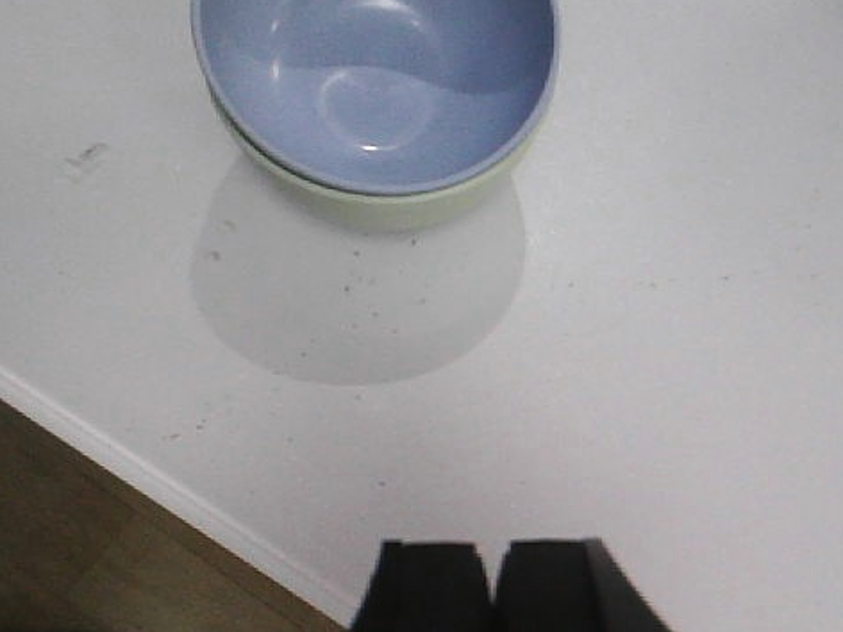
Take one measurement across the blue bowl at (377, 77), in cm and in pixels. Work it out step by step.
Actual size ~ 12.6 cm
Edge pixels: (208, 79), (550, 79)
Apparent size = 550 - 208 = 342 px
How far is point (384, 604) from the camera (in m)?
0.100
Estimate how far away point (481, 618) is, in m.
0.098
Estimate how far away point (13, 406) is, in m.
0.344
